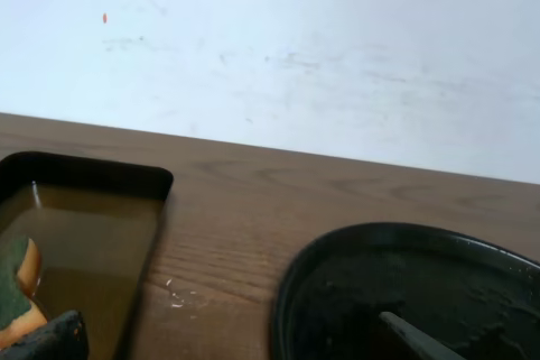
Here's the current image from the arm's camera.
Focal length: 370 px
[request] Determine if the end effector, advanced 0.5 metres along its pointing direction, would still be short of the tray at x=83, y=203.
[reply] no
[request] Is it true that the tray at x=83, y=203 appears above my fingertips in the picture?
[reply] yes
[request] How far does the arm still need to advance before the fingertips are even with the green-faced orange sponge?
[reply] ~0.116 metres
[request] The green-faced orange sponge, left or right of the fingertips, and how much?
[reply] left 0.155 metres
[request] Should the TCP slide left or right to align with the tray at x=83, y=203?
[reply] left
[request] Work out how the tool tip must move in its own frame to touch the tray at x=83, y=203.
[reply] left 0.164 metres; down 0.109 metres; forward 0.296 metres
